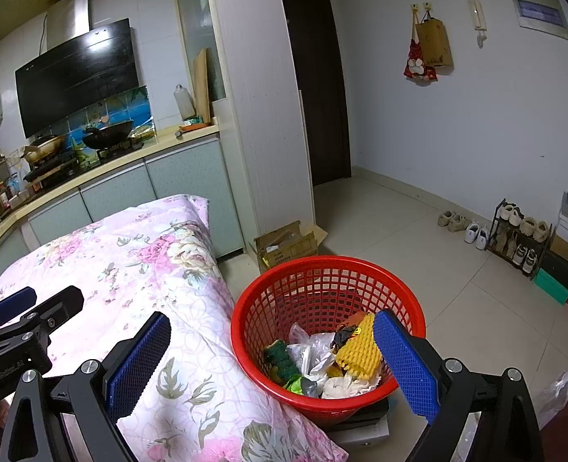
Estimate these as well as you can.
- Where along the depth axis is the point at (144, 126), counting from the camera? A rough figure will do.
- 140 centimetres
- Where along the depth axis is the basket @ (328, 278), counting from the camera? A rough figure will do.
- 35 centimetres
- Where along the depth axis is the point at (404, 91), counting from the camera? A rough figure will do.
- 157 centimetres
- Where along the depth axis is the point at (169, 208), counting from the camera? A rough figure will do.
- 54 centimetres
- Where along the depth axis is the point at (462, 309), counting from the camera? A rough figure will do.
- 92 centimetres
